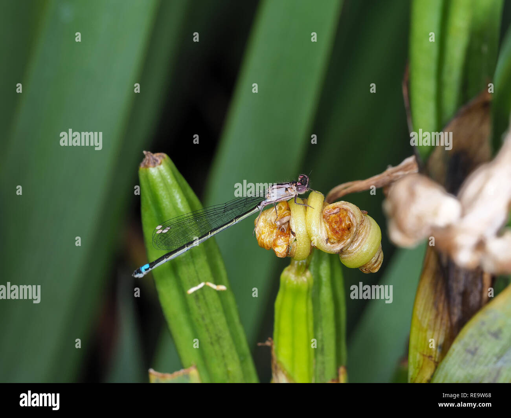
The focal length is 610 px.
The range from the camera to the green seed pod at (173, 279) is 93 mm.
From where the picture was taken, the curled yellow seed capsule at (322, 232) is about 80 mm away.
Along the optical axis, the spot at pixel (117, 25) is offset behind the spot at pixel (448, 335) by 32 mm.
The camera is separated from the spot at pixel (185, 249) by 94 mm.
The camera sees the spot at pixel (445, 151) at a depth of 82 mm.
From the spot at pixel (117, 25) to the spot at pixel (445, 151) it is 68 mm.
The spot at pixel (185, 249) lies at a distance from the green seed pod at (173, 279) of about 5 mm.
